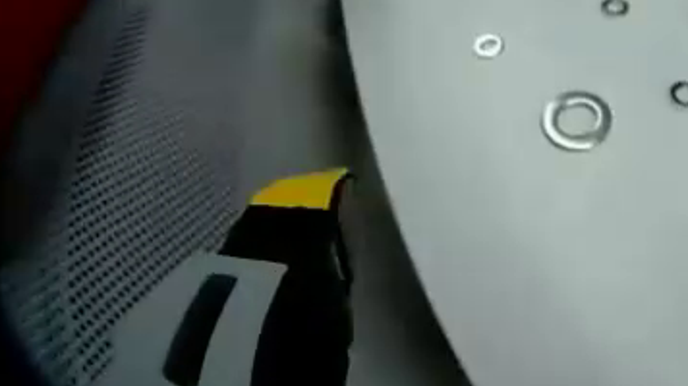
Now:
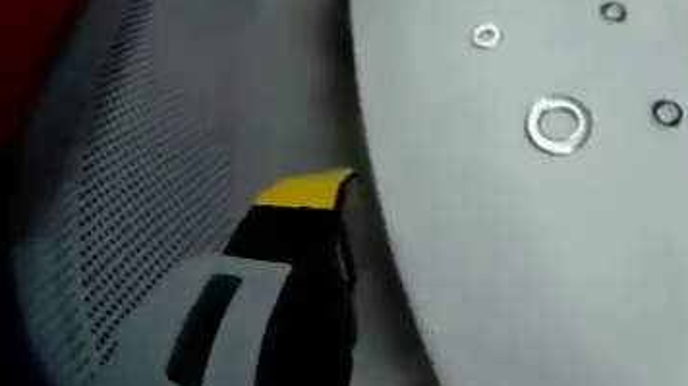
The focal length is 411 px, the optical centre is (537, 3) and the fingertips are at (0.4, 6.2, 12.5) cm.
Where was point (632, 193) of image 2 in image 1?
[662, 178]
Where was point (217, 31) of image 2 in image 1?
[211, 58]
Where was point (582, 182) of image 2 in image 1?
[605, 173]
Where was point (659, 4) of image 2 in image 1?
out of view
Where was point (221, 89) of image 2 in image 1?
[217, 111]
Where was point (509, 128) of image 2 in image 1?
[523, 130]
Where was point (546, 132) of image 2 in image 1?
[564, 129]
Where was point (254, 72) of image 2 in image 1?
[251, 96]
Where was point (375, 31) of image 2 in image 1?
[372, 58]
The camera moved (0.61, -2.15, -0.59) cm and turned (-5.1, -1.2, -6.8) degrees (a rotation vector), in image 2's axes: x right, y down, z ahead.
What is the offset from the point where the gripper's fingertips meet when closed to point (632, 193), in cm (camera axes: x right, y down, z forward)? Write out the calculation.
Same point in image 1: (662, 178)
Lens distortion: noticeable, but triangulation still works here
With the camera's turn undone = (662, 178) rotated by (5.1, 1.2, 6.8) degrees = (648, 151)
Parallax in y = 151 - 193 = -42 px
Pixels from centre = 151 - 3 = 148 px
Depth = (focal length * move down - pixels from centre * move ahead) / parallax = (411 * (-2.15) - 148 * (-0.59)) / (-42) = (-883.65 - (-87.32)) / (-42) = -796.33 / (-42) = 19.0 cm
Right of the camera: about 4.9 cm
Down from the camera: about 9.8 cm
From the fingertips = (right, down, depth) - fingertips = (4.9, 9.8, 19.0) - (0.4, 6.2, 12.5) = (4.5, 3.6, 6.5) cm
Would the fingertips close on that exact spot? no
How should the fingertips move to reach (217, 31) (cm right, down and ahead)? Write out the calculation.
Same point in image 1: (211, 58)
Lens distortion: noticeable, but triangulation still works here
With the camera's turn undone = (211, 58) rotated by (5.1, 1.2, 6.8) degrees = (224, -17)
Parallax in y = -17 - 31 = -48 px
Pixels from centre = -17 - 3 = -20 px
Depth = (focal length * move down - pixels from centre * move ahead) / parallax = (411 * (-2.15) - (-20) * (-0.59)) / (-48) = (-883.65 - 11.8) / (-48) = -895.45 / (-48) = 18.7 cm
Right of the camera: about -18.8 cm
Down from the camera: about 1.7 cm
From the fingertips = (right, down, depth) - fingertips = (-18.8, 1.7, 18.7) - (0.4, 6.2, 12.5) = (-19.2, -4.5, 6.2) cm
Would the fingertips close on that exact spot? no
